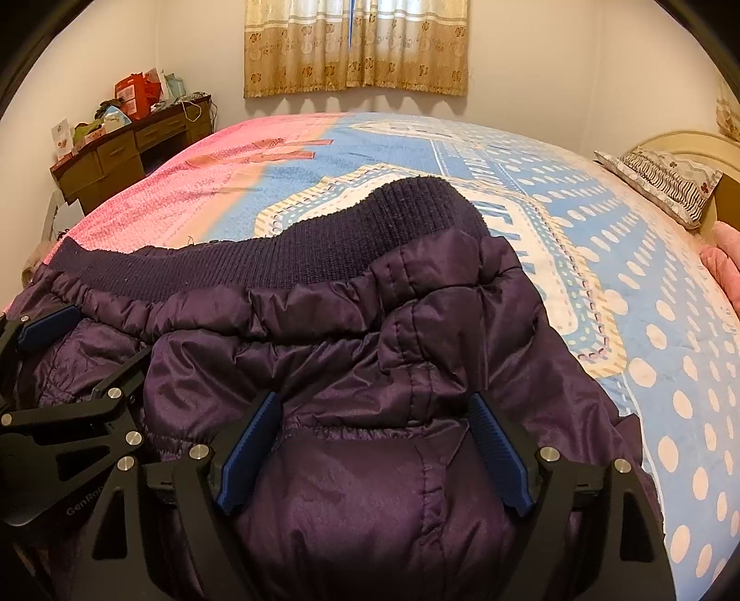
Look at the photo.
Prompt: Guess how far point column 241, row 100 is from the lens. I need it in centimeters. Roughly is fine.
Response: That's 144 centimeters.

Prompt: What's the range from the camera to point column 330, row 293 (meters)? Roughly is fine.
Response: Roughly 0.13 meters.

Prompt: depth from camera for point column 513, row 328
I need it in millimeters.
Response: About 118 millimeters.

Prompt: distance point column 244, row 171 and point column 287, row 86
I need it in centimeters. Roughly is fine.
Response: I'd say 165 centimeters.

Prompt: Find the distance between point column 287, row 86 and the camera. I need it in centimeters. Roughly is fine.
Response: Somewhere near 134 centimeters.

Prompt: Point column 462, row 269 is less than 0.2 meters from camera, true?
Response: yes

